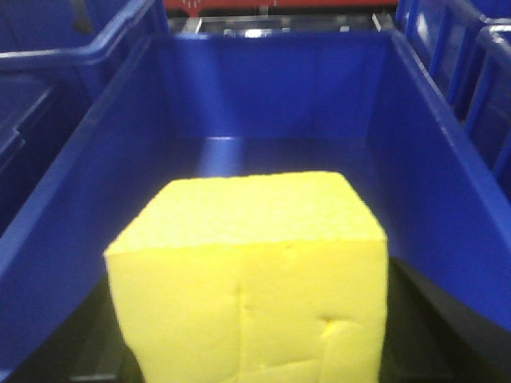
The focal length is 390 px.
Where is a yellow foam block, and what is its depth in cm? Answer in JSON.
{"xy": [248, 270], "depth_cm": 7.4}
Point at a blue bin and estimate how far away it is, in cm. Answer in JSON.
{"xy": [263, 88], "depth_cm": 59.3}
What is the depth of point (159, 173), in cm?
56.0
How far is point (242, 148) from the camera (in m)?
0.629
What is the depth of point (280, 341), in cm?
7.9
